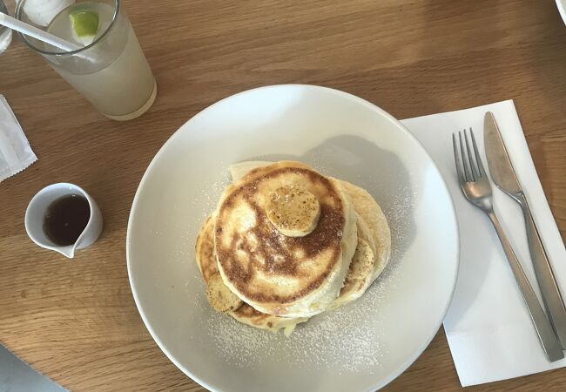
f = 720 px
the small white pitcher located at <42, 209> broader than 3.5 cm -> yes
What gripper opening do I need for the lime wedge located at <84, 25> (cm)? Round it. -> 2 cm
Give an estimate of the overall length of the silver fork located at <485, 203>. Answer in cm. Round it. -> 19 cm
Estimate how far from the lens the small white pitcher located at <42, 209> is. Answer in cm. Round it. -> 56 cm
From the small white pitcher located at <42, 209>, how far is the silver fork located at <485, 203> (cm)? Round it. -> 35 cm
